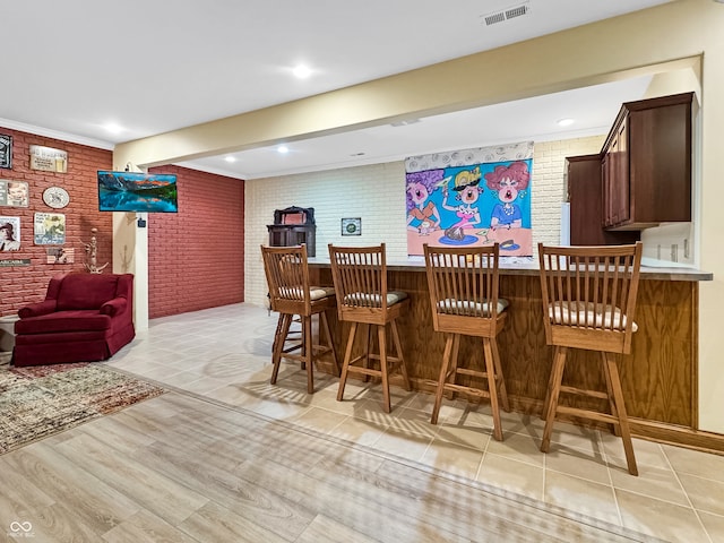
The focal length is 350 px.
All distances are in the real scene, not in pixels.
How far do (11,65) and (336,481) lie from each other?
4.18 metres

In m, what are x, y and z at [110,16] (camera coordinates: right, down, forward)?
(-1.69, -1.72, 2.34)

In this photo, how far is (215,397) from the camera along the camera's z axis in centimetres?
282

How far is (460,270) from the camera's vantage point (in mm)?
2254

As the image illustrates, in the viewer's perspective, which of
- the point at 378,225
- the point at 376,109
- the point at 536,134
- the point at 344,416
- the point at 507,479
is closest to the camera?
the point at 507,479

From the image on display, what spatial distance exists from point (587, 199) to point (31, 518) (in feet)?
16.1

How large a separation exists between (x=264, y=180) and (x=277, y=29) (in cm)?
524

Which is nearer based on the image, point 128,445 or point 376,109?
point 128,445

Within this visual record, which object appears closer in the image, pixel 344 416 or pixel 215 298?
pixel 344 416

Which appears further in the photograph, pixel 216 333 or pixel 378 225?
pixel 378 225

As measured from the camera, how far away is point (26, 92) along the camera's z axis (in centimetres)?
346

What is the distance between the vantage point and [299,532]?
1496 mm

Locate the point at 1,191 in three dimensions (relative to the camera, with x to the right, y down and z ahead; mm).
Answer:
(-4296, -951, 4148)

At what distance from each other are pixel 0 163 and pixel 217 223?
3296mm

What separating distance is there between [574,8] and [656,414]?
2625 millimetres

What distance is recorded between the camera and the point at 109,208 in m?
4.55

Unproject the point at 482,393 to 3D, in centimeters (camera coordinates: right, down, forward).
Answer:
(77, 78, 222)

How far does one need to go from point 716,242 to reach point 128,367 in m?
4.85

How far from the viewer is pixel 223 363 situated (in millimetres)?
3656

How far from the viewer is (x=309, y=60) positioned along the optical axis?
113 inches

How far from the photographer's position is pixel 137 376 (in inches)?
130

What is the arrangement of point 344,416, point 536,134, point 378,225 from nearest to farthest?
point 344,416
point 536,134
point 378,225

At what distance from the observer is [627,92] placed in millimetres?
3469
